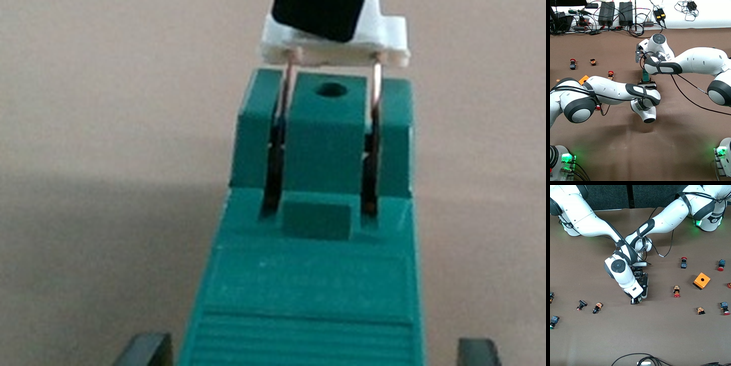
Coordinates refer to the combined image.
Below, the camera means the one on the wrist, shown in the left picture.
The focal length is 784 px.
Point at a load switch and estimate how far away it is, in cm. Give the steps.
Pixel: (303, 309)
Edges: (192, 312), (422, 312)
Size in the image = 422 - 192 = 230 px
Actual size ≈ 4.2 cm
Depth = focal length · actual size / size in the image = 784 · 4.2 / 230 = 14.3 cm
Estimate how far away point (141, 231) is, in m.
0.212
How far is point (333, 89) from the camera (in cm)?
19.4
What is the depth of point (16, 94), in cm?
27.9
